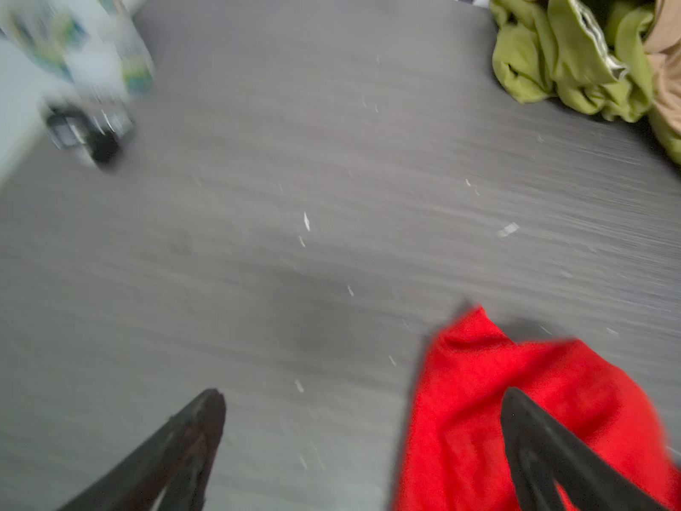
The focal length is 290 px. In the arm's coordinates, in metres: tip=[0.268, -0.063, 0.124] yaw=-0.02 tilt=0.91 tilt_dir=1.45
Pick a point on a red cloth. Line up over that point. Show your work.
Red cloth: pixel (454, 463)
Where the gripper would land: (331, 399)
Offset right in the image ≈ 0.079 m
Offset up in the image ≈ -0.034 m
Image right, in the arm's axes = (cos(yaw), sin(yaw)) = (cos(-0.02), sin(-0.02)) = (1.000, -0.020)
Image up, in the arm's axes = (-sin(yaw), cos(yaw)) = (0.020, 1.000)
Move = offset right · image right + offset up · image up = 0.079 · (1.000, -0.020) + (-0.034) · (0.020, 1.000) = (0.078, -0.036) m
Target = tip + move = (0.268, -0.063) + (0.078, -0.036) = (0.346, -0.099) m
Length of the move = √(0.078² + (-0.036)²) = 0.086 m
Already lined up (within 0.02 m)? 0.086 ≥ 0.02, so no
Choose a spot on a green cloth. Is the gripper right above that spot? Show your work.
Green cloth: pixel (565, 55)
Where the gripper would land: (331, 399)
Offset right in the image ≈ 0.207 m
Offset up in the image ≈ 0.271 m
Image right, in the arm's axes = (cos(yaw), sin(yaw)) = (cos(-0.02), sin(-0.02)) = (1.000, -0.020)
Image up, in the arm's axes = (-sin(yaw), cos(yaw)) = (0.020, 1.000)
Move = offset right · image right + offset up · image up = 0.207 · (1.000, -0.020) + 0.271 · (0.020, 1.000) = (0.212, 0.267) m
Target = tip + move = (0.268, -0.063) + (0.212, 0.267) = (0.480, 0.204) m
Length of the move = √(0.212² + 0.267²) = 0.341 m
Lined up (within 0.02 m)? 0.341 ≥ 0.02, so no
